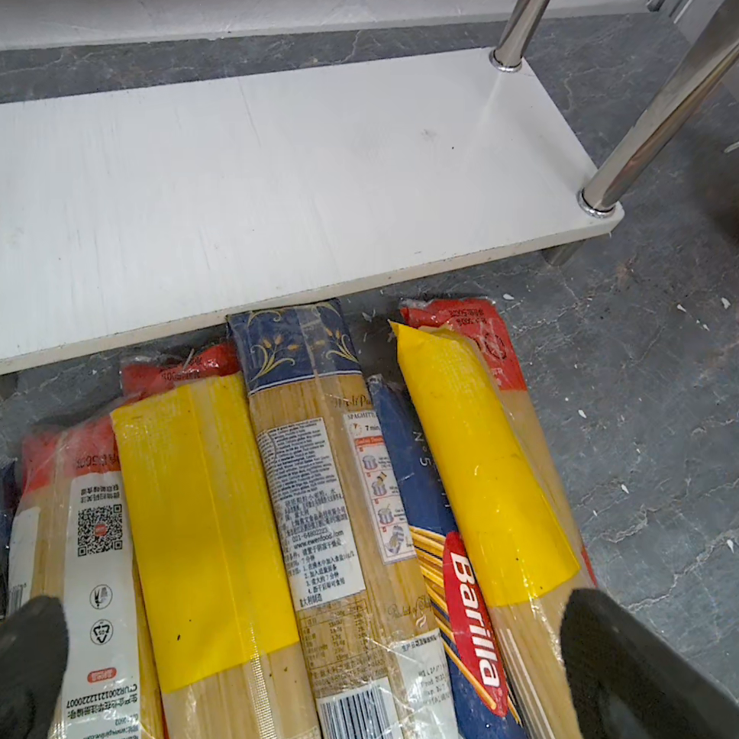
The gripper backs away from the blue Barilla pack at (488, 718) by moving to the left.
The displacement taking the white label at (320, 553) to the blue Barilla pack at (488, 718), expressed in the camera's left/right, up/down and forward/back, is 84 millimetres right, 74 millimetres down and 8 millimetres back.
